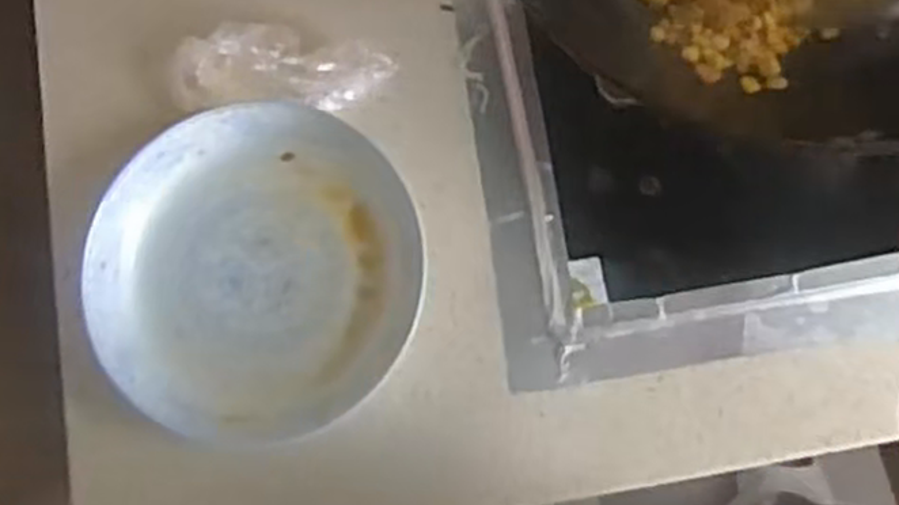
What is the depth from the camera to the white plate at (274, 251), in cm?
59.8
